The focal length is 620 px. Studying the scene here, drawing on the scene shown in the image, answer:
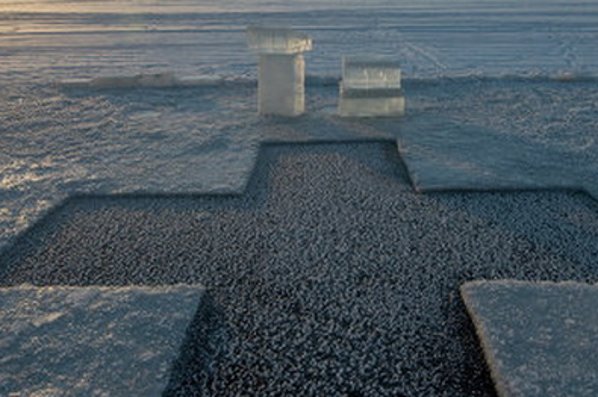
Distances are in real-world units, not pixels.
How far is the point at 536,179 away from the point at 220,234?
2.31 m

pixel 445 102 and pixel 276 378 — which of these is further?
pixel 445 102

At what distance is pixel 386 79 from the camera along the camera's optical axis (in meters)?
6.33

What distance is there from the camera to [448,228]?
11.9 ft

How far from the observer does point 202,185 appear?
4.42 m

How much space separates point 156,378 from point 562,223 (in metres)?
2.55

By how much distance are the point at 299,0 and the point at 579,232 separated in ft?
96.6

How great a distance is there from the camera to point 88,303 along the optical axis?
2.85 metres

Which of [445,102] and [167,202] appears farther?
[445,102]

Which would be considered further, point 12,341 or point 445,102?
point 445,102

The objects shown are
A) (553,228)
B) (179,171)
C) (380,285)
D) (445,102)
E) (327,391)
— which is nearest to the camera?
(327,391)

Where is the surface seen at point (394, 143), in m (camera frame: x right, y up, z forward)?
(0.86, 0.50, 5.48)

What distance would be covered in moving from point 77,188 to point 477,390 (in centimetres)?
317

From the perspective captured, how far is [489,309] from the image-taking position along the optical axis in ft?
8.64

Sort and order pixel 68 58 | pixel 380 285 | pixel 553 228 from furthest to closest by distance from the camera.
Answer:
pixel 68 58 → pixel 553 228 → pixel 380 285

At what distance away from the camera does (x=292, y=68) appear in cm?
624

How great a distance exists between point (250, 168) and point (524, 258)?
2234 mm

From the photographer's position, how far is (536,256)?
128 inches

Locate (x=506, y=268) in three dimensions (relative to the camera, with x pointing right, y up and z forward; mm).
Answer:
(1066, -361, 3124)

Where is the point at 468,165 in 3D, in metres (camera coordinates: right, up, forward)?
(1.31, 0.25, 4.67)

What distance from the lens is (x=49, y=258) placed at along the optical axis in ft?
11.3

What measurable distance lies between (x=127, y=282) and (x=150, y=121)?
11.4 feet

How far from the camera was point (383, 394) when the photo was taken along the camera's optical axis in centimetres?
223
